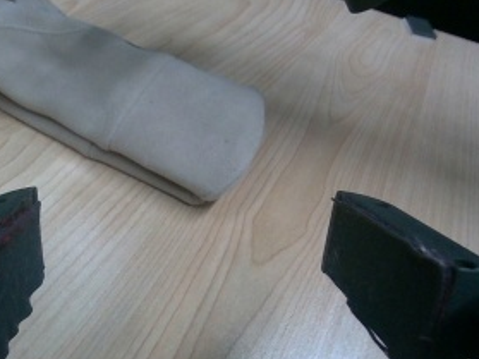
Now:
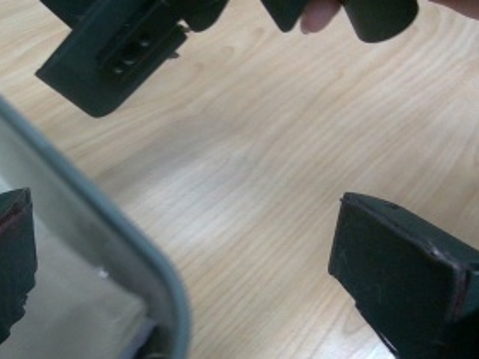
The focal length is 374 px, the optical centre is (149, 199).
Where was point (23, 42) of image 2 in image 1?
out of view
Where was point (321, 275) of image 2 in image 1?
[145, 293]
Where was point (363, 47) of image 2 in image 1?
[195, 15]
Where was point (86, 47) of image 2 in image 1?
moved
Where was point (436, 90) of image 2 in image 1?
[278, 52]
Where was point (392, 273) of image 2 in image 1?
on the gripper
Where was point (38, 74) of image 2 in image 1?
moved
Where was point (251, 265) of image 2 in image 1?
hidden
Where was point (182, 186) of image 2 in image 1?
out of view
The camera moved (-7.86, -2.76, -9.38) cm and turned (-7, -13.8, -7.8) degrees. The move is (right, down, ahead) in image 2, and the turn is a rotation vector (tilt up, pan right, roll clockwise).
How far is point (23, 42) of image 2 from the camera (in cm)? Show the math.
Same point in image 1: out of view, so can't triangulate
Estimated depth ≈ 36.4 cm
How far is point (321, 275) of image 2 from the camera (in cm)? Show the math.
Same point in image 1: (145, 293)
Lens distortion: small
Corrected for the turn = (145, 293) rotated by (7, 13.8, 7.8) degrees = (226, 252)
Parallax in x = 226 − 321 = -95 px
Pixels from centre = 226 − 149 = 77 px
Depth = (focal length × move right − pixels from centre × move ahead) ÷ parallax = (374 × (-7.86) − 77 × (-9.38)) ÷ (-95) = (-2939.64 − (-722.26)) ÷ (-95) = -2217.38 ÷ (-95) = 23.3 cm
